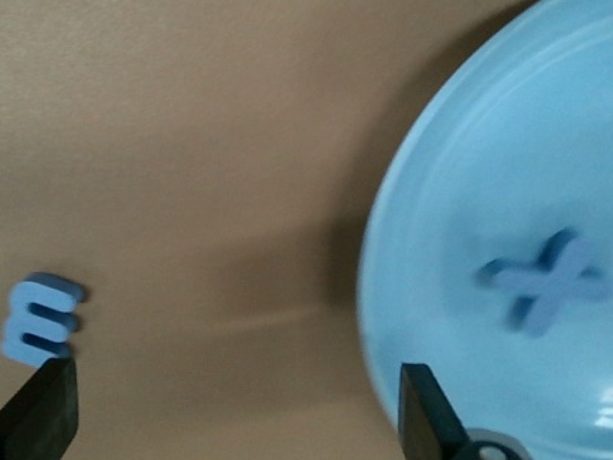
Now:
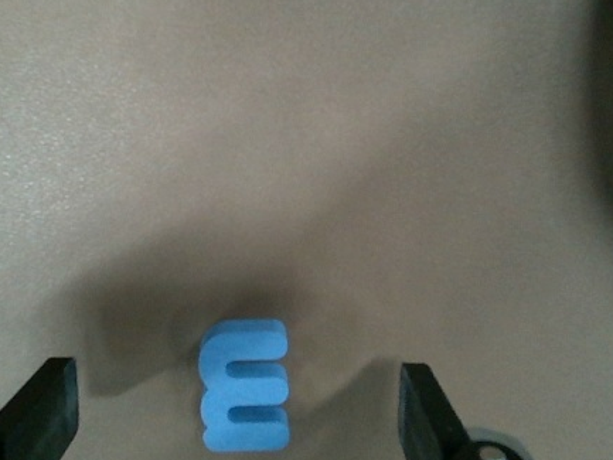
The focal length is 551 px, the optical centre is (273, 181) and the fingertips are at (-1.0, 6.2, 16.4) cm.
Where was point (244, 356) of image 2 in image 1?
[41, 302]
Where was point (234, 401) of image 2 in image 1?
[27, 329]
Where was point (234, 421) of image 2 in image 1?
[24, 341]
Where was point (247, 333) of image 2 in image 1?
[49, 287]
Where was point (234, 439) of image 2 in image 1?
[19, 354]
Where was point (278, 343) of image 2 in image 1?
[67, 301]
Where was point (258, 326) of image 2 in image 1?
[58, 285]
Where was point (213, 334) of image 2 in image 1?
[27, 280]
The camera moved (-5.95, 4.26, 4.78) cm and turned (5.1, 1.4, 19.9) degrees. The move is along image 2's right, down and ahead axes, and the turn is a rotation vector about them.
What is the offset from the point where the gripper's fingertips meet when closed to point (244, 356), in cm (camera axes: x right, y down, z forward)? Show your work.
In image 1: (41, 302)
Lens distortion: small
With the camera's turn undone = (41, 302) rotated by (-5.1, -1.4, -19.9) degrees = (84, 433)
Shift in x = 84 - 244 = -160 px
Pixels from centre = 84 - 273 = -189 px
Depth = (focal length * move right - pixels from centre * move ahead) / shift = (551 * (-5.95) - (-189) * 4.78) / (-160) = (-3278.45 - (-903.42)) / (-160) = -2375.03 / (-160) = 14.8 cm
Right of the camera = (x - centre x) * depth / focal length = (244 - 273) * 14.8 / 551 = -0.8 cm
Down from the camera = (y - centre y) * depth / focal length = (356 - 181) * 14.8 / 551 = 4.7 cm
From the fingertips = (right, down, depth) - fingertips = (-0.8, 4.7, 14.8) - (-1.0, 6.2, 16.4) = (0.2, -1.5, -1.6) cm
Is that point where the fingertips would close? maybe
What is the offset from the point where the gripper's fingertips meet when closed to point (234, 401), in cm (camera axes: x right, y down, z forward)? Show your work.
In image 1: (27, 329)
Lens distortion: small
With the camera's turn undone = (27, 329) rotated by (-5.1, -1.4, -19.9) degrees = (79, 466)
Shift in x = 79 - 234 = -155 px
Pixels from centre = 79 - 273 = -194 px
Depth = (focal length * move right - pixels from centre * move ahead) / shift = (551 * (-5.95) - (-194) * 4.78) / (-155) = (-3278.45 - (-927.32)) / (-155) = -2351.13 / (-155) = 15.2 cm
Right of the camera = (x - centre x) * depth / focal length = (234 - 273) * 15.2 / 551 = -1.1 cm
Down from the camera = (y - centre y) * depth / focal length = (401 - 181) * 15.2 / 551 = 6.1 cm
From the fingertips = (right, down, depth) - fingertips = (-1.1, 6.1, 15.2) - (-1.0, 6.2, 16.4) = (-0.1, -0.1, -1.2) cm
Is that point where the fingertips would close? yes
